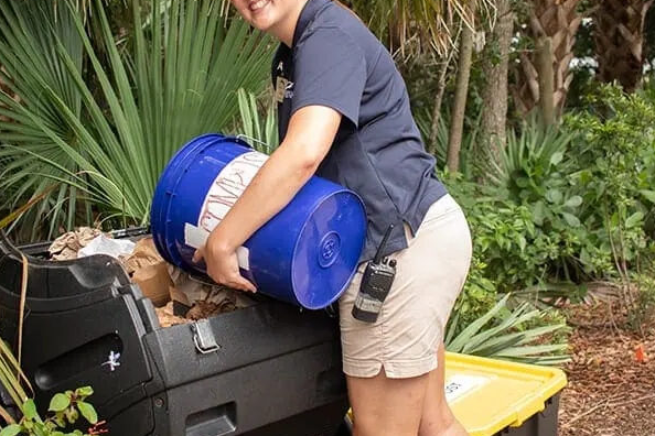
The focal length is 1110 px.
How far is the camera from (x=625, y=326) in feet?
20.0

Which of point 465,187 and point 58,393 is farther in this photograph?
point 465,187

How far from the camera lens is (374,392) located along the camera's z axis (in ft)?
8.72

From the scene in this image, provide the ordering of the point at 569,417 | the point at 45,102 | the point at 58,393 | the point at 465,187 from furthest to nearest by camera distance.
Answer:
the point at 465,187
the point at 569,417
the point at 45,102
the point at 58,393

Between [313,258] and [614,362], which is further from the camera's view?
[614,362]

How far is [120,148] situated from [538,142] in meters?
4.44

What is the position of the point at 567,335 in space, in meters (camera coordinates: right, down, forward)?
(1.22, 0.60, 5.74)

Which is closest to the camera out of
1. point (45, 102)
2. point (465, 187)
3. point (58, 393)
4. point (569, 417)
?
point (58, 393)

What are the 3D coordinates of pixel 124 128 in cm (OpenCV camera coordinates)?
(-67, -30, 364)

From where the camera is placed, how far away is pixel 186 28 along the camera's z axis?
3.82m

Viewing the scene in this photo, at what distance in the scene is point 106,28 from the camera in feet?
12.5

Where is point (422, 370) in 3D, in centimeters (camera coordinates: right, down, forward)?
(22, 36, 265)

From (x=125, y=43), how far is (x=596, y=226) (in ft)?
11.9

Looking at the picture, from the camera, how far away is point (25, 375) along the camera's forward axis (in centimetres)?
261

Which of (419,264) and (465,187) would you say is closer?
(419,264)

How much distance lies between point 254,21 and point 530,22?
5.93 meters

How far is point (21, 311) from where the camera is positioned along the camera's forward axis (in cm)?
237

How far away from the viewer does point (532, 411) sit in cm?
327

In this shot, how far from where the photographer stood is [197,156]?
8.70ft

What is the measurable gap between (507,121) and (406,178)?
261 inches

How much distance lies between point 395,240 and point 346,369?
13.2 inches

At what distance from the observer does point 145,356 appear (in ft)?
7.60

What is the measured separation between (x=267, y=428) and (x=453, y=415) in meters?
0.60
